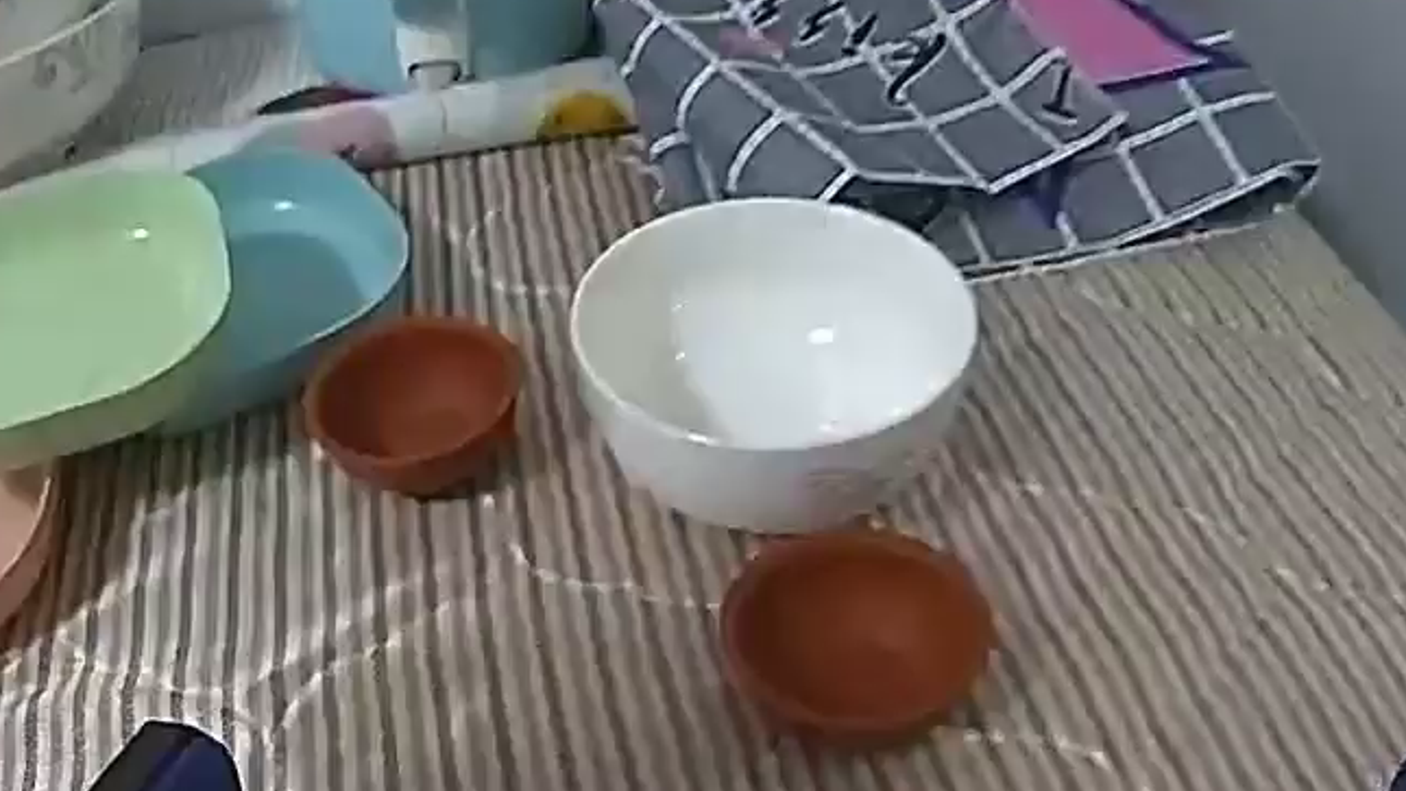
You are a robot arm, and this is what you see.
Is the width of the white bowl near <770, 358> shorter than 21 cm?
Yes
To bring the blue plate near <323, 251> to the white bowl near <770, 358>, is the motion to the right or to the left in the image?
right
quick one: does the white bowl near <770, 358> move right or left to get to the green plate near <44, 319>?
left
